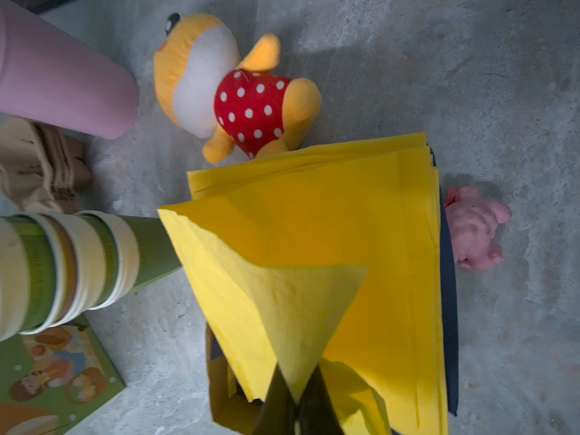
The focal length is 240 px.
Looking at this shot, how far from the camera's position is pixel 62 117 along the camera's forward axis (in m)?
0.30

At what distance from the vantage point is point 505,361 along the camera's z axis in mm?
229

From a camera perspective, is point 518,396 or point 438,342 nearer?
point 438,342

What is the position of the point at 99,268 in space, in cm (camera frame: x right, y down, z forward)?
(-15.4, 3.9, 20.2)

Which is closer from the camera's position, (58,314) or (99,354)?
(58,314)

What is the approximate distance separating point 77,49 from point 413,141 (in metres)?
0.38

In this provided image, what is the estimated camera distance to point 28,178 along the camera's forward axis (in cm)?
36.4

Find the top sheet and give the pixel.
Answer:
(276, 301)

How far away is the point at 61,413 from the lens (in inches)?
12.52

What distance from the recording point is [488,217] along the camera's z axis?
0.654ft

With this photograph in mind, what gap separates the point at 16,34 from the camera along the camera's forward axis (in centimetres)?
23.6

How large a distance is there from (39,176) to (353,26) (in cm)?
47.5

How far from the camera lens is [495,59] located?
0.22m

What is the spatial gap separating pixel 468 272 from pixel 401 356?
0.11 metres

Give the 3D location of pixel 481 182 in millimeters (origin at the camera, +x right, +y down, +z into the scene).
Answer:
(184, -32, 230)

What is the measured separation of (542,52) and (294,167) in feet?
0.81

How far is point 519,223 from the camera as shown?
0.22m

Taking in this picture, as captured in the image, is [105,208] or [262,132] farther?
[105,208]
